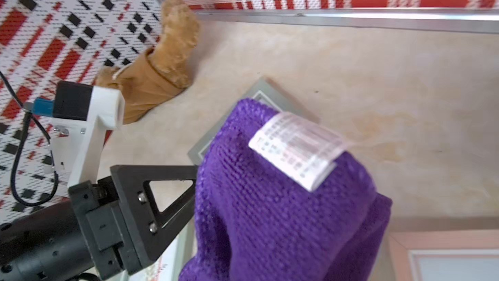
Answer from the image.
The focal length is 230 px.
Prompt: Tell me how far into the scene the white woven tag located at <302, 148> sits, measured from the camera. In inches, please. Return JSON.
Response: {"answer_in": 2.5}

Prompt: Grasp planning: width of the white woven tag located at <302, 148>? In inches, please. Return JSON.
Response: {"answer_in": 0.9}

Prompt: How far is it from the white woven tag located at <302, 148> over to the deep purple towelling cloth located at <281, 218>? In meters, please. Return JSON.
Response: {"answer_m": 0.018}

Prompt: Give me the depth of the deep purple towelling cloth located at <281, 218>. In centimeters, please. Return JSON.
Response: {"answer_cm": 6.1}

